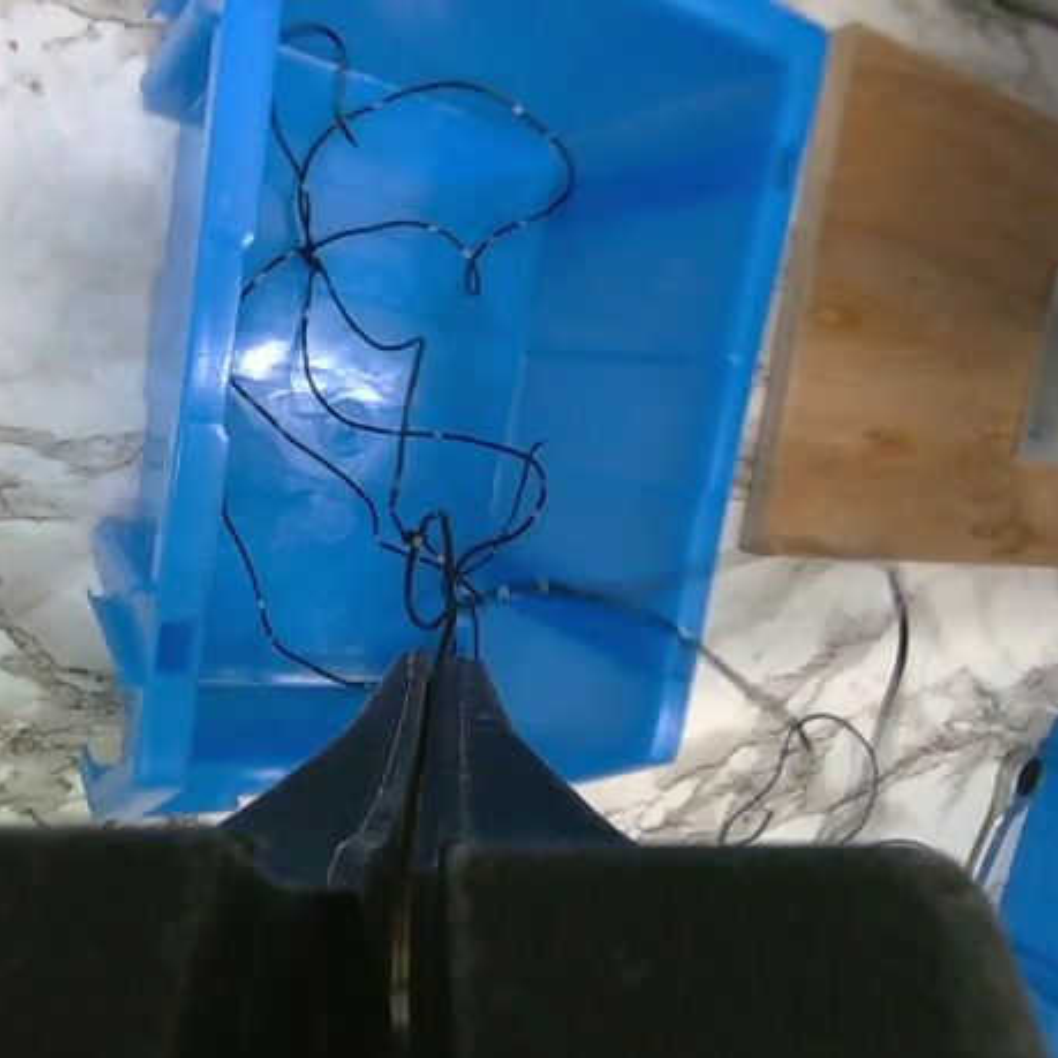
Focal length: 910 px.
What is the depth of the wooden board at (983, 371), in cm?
44.2
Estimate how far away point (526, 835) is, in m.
0.076
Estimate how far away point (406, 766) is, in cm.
9.4
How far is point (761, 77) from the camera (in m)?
0.231
